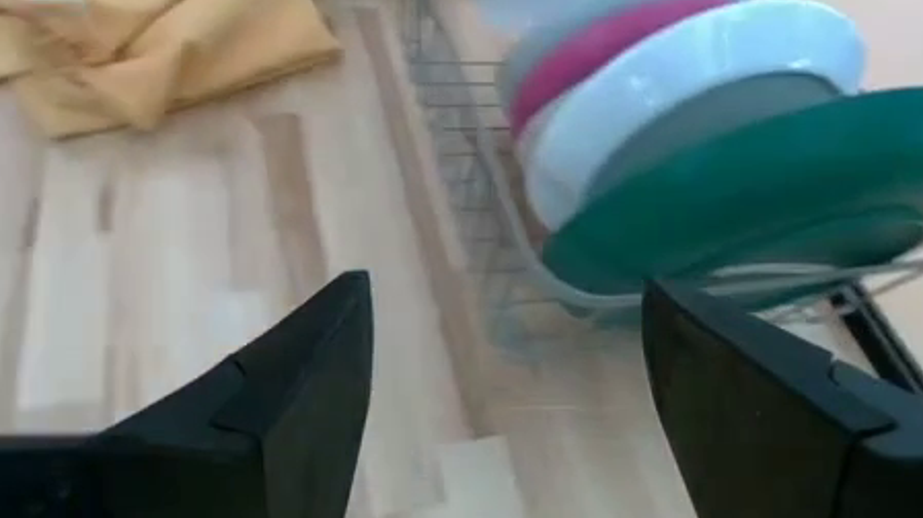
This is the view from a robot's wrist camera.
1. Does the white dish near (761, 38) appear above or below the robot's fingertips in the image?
Above.
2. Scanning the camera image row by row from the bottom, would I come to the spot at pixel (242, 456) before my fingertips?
Yes.
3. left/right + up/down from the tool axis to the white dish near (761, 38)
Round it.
Right: 6 inches, up: 0 inches.
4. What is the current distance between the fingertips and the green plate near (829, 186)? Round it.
Roughly 9 inches.
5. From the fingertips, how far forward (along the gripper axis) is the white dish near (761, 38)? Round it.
Roughly 11 inches.
